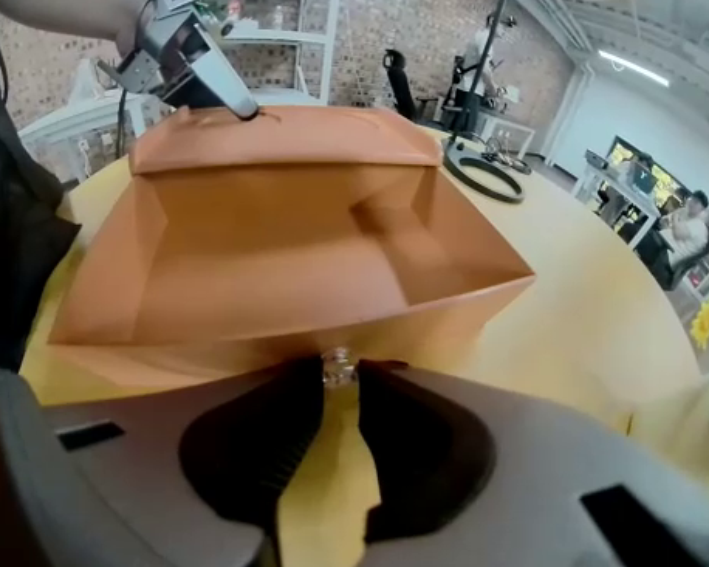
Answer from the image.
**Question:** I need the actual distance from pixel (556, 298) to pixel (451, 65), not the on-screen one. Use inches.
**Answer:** 117.8 inches.

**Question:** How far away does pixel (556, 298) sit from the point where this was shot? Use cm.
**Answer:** 20.9 centimeters.

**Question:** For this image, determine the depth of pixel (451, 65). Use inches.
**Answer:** 70.9 inches.

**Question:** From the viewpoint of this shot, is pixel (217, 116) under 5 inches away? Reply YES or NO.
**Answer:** NO.

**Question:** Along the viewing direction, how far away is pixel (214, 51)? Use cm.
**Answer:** 13.1 centimeters.

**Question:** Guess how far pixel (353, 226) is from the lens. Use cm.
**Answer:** 21.5 centimeters.

